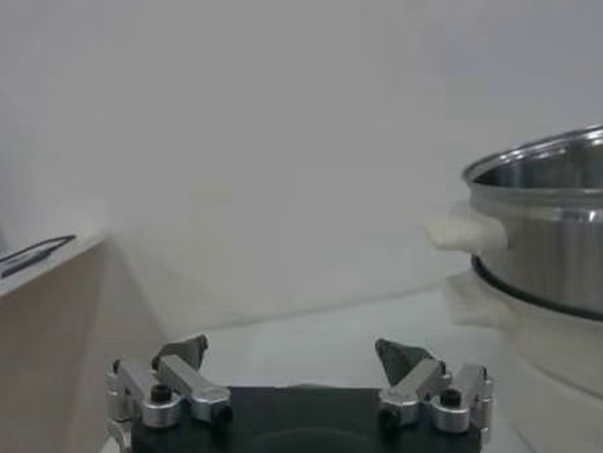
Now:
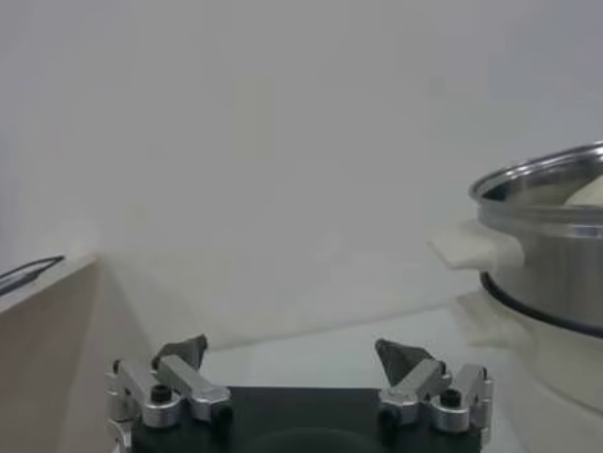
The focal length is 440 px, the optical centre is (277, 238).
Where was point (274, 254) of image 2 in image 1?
[277, 235]
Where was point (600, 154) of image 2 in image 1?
[592, 138]
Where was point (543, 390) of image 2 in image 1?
[525, 366]
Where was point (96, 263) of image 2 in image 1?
[105, 242]
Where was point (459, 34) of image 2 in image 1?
[464, 15]
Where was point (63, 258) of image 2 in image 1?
[74, 237]
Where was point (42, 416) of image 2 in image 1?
[56, 388]
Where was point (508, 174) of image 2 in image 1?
[502, 158]
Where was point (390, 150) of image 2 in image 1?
[393, 133]
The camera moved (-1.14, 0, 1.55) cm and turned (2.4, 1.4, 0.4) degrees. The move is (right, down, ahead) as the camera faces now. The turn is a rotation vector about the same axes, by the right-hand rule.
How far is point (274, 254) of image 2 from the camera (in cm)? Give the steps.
Same point in image 1: (277, 235)
Lens distortion: small
Corrected for the turn = (277, 235) rotated by (-2.4, -1.4, -0.4) degrees = (266, 253)
Shift in x = 266 - 274 = -8 px, too small to triangulate
Depth by eye ≈ 68.9 cm
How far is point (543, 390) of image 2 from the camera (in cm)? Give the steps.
Same point in image 1: (525, 366)
Lens distortion: small
Corrected for the turn = (525, 366) rotated by (-2.4, -1.4, -0.4) degrees = (515, 383)
Shift in x = 515 - 543 = -28 px
Pixels from centre = 515 - 277 = 238 px
Depth = (focal length · move right - pixels from centre · move ahead) / shift = (440 · (-1.14) - 238 · 1.55) / (-28) = (-501.6 - 368.9) / (-28) = -870.5 / (-28) = 31.1 cm
